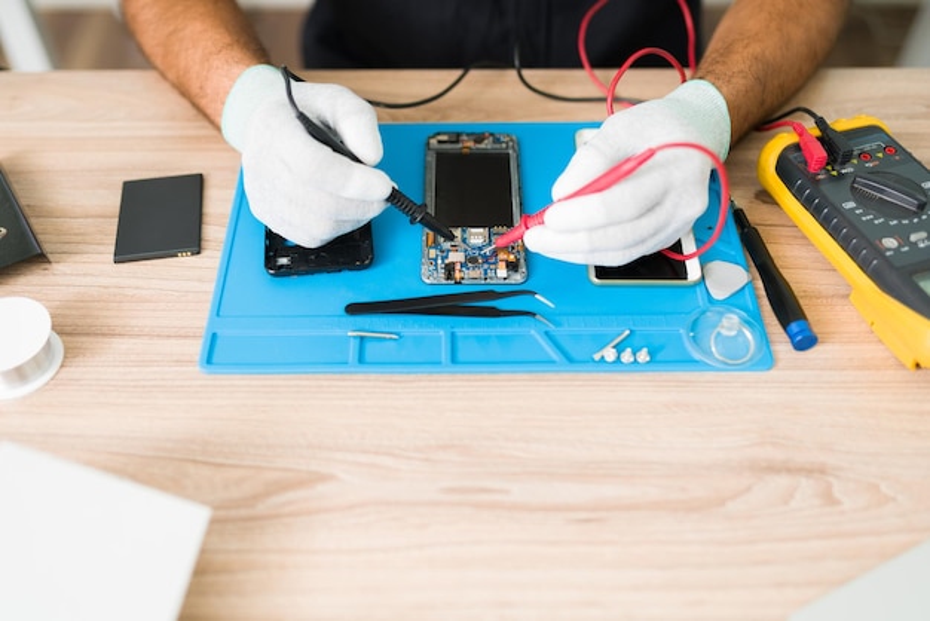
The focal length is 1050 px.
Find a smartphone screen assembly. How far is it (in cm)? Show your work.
Pixel: (649, 262)
Edge pixels: (575, 132), (669, 284)
Apparent size = sqrt((669 - 575)^2 + (284 - 132)^2) = 179 px
Physical size: about 12.1 cm
Depth = focal length * physical size / apparent size = 1050 * 12.1 / 179 = 71.0 cm
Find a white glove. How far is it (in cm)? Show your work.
Pixel: (645, 189)
Edge pixels: (553, 257), (722, 97)
Apparent size = sqrt((722 - 553)^2 + (257 - 97)^2) = 233 px
Physical size: about 15.3 cm
Depth = focal length * physical size / apparent size = 1050 * 15.3 / 233 = 68.9 cm
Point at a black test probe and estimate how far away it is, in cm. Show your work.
Pixel: (345, 152)
Edge pixels: (281, 73), (453, 238)
Apparent size = sqrt((453 - 281)^2 + (238 - 73)^2) = 238 px
Physical size: about 15.8 cm
Depth = focal length * physical size / apparent size = 1050 * 15.8 / 238 = 69.7 cm
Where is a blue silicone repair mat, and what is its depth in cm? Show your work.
Pixel: (464, 342)
Edge pixels: (214, 293), (753, 297)
Apparent size = sqrt((753 - 214)^2 + (297 - 293)^2) = 539 px
Physical size: about 35.7 cm
Depth = focal length * physical size / apparent size = 1050 * 35.7 / 539 = 69.5 cm
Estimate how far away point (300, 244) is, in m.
0.712
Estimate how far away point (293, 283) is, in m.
0.713
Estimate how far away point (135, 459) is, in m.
0.637
